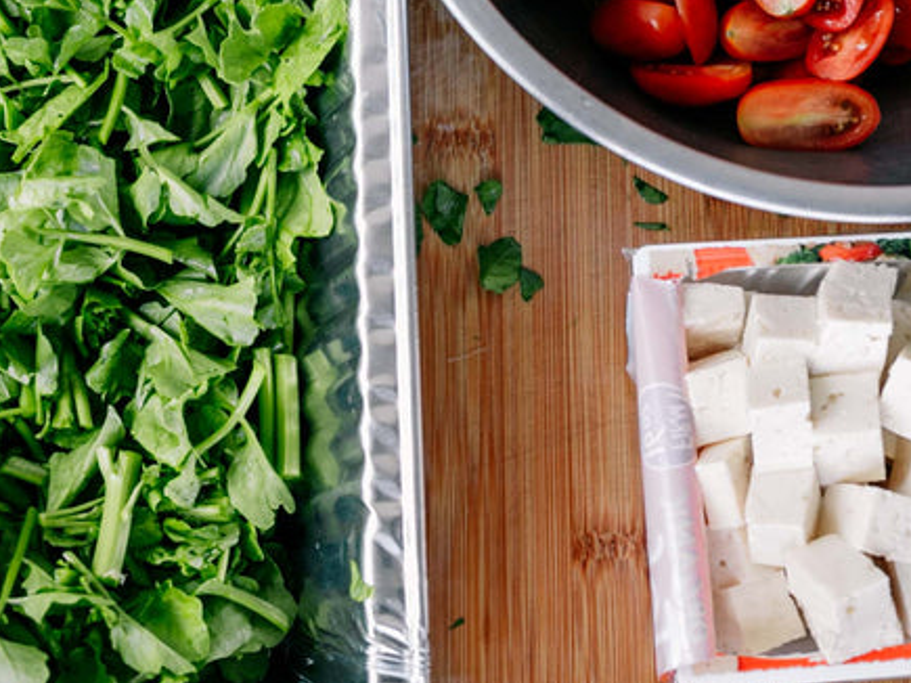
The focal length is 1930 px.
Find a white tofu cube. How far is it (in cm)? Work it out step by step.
Pixel: (842, 598)
Endpoints: (803, 545), (880, 650)
Size in the image = sqrt((880 - 803)^2 + (650 - 545)^2) = 130 px
Real size ≈ 3.1 cm
Distance = focal length * real size / size in the image = 1930 * 3.1 / 130 = 46.0 cm
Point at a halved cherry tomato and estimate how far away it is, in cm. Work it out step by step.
Pixel: (807, 116)
Endpoints: (736, 116), (882, 114)
Size in the image = sqrt((882 - 736)^2 + (116 - 114)^2) = 146 px
Real size ≈ 3.3 cm
Distance = focal length * real size / size in the image = 1930 * 3.3 / 146 = 43.6 cm
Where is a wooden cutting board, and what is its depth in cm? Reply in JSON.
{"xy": [583, 453], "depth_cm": 51.2}
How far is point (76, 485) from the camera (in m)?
0.45
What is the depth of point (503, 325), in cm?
51.3
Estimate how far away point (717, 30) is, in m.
0.45
